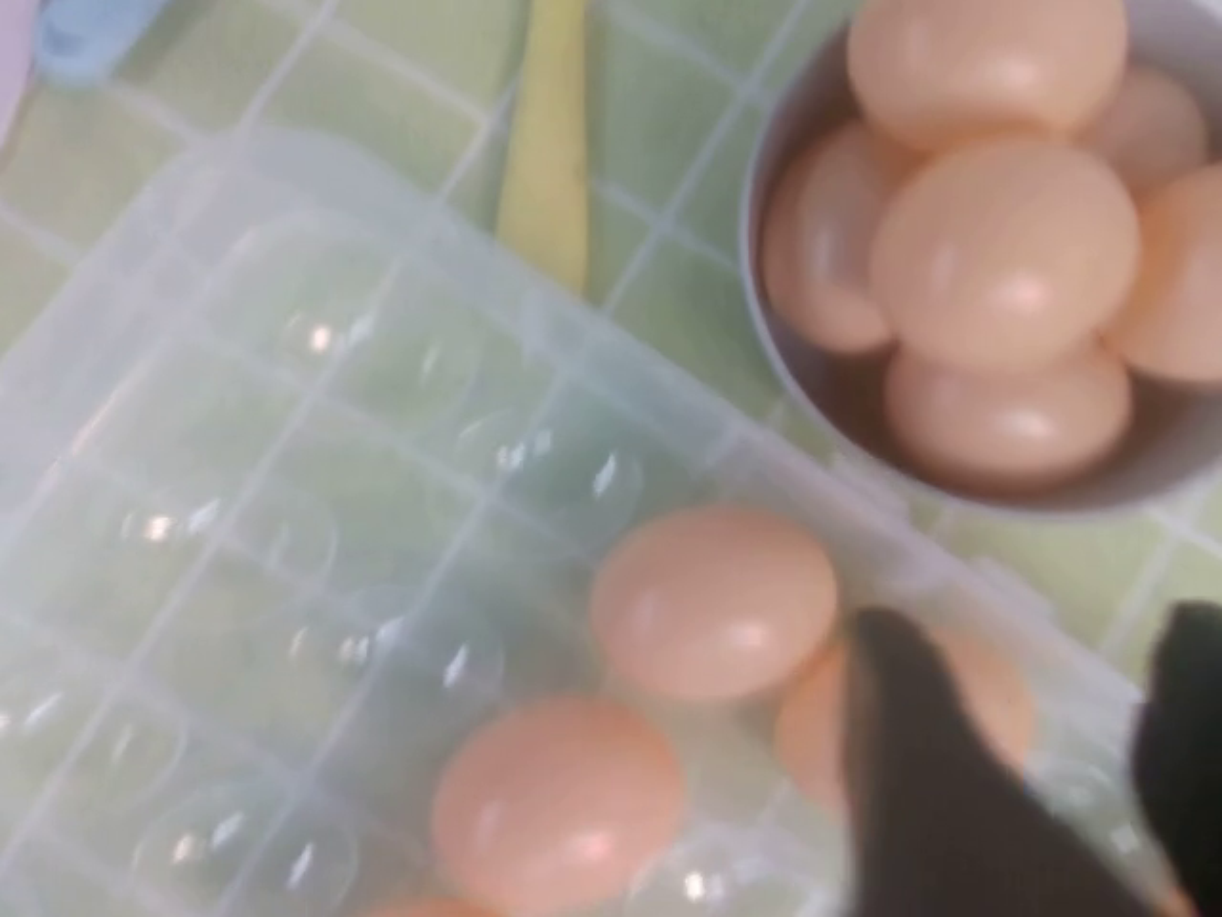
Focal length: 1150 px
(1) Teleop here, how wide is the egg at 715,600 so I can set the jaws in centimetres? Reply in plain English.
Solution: Somewhere near 5.1 cm.
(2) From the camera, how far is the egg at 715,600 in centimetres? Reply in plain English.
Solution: 23.0 cm, roughly.
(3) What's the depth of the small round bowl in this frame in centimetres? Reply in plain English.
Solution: About 23.4 cm.
